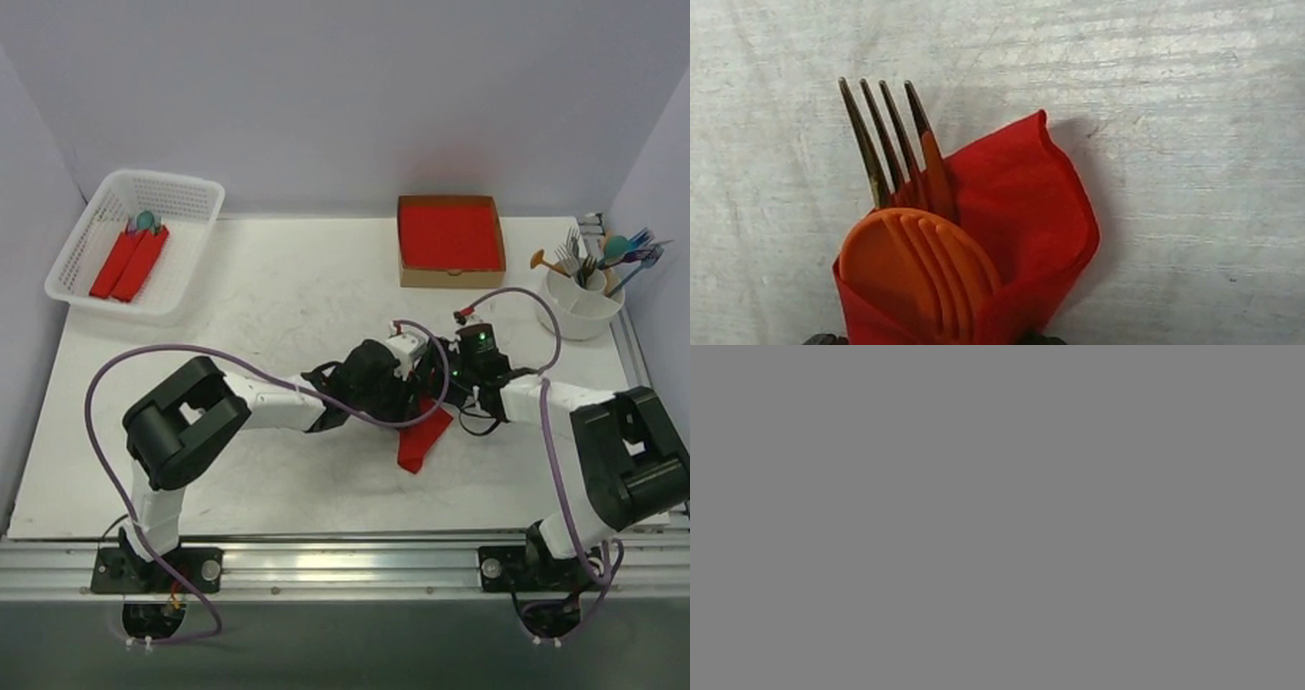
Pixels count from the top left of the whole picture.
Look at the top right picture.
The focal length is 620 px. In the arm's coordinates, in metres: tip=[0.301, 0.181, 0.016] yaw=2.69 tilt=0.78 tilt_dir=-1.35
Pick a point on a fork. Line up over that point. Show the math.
Fork: at (903, 147)
Spot straight below the gripper: (925, 340)
Error right in the image: about -0.012 m
Error up in the image: about 0.044 m
Image right, in the arm's axes = (cos(yaw), sin(yaw)) = (cos(2.69), sin(2.69)) = (-0.900, 0.436)
Image up, in the arm's axes = (-sin(yaw), cos(yaw)) = (-0.436, -0.900)
Move = error right * image right + error up * image up = -0.012 * (-0.900, 0.436) + 0.044 * (-0.436, -0.900) = (-0.008, -0.045) m
Target = tip + move = (0.301, 0.181) + (-0.008, -0.045) = (0.293, 0.136) m
Length of the move = sqrt((-0.008)^2 + (-0.045)^2) = 0.046 m
Already lined up (within 0.02 m)? 0.046 >= 0.02, so no
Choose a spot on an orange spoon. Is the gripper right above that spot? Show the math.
Orange spoon: at (897, 266)
Spot straight below the gripper: (925, 340)
Error right in the image: about -0.006 m
Error up in the image: about 0.017 m
Image right, in the arm's axes = (cos(yaw), sin(yaw)) = (cos(2.69), sin(2.69)) = (-0.900, 0.436)
Image up, in the arm's axes = (-sin(yaw), cos(yaw)) = (-0.436, -0.900)
Move = error right * image right + error up * image up = -0.006 * (-0.900, 0.436) + 0.017 * (-0.436, -0.900) = (-0.002, -0.018) m
Target = tip + move = (0.301, 0.181) + (-0.002, -0.018) = (0.299, 0.163) m
Length of the move = sqrt((-0.002)^2 + (-0.018)^2) = 0.018 m
Lined up (within 0.02 m)? 0.018 < 0.02, so yes
